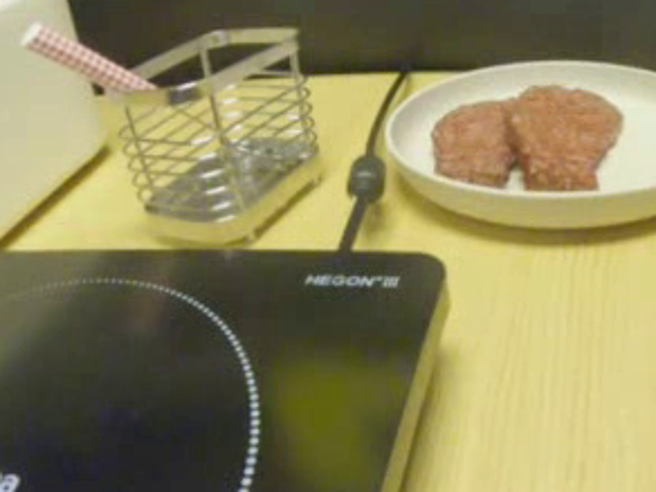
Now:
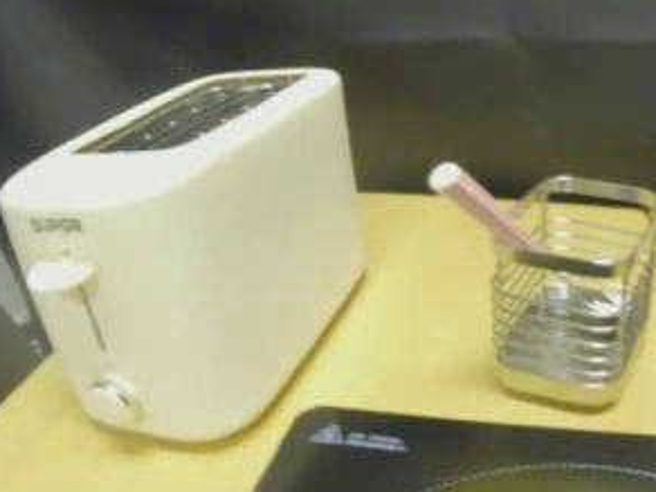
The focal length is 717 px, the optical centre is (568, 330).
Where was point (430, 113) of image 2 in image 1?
[187, 3]
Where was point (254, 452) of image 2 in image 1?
out of view
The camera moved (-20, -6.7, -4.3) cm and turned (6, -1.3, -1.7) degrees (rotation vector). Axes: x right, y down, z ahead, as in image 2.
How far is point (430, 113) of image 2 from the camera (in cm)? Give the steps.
In image 1: (187, 3)
Lens distortion: too large to triangulate
Depth ≈ 61.2 cm
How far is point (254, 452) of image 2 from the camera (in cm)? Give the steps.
In image 1: out of view, so can't triangulate
Depth ≈ 38.0 cm
